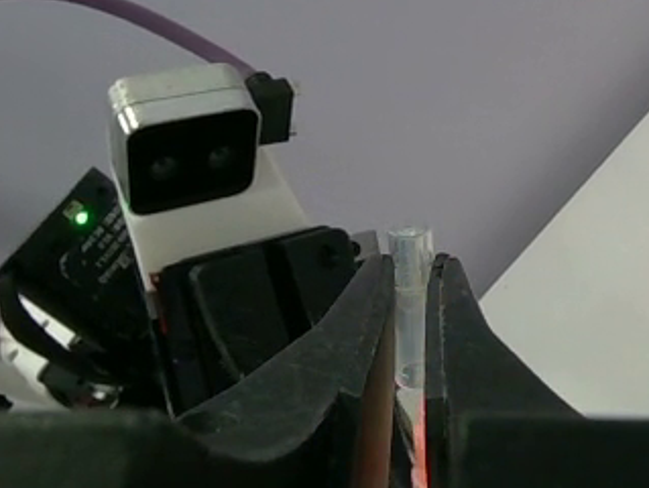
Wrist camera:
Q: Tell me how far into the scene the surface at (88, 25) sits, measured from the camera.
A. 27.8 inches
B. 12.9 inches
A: A. 27.8 inches
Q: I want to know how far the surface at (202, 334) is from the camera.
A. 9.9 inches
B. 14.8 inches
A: A. 9.9 inches
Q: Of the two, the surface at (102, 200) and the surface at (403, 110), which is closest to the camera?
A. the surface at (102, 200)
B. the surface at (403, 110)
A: A. the surface at (102, 200)
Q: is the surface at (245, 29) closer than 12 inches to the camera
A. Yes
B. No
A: B. No
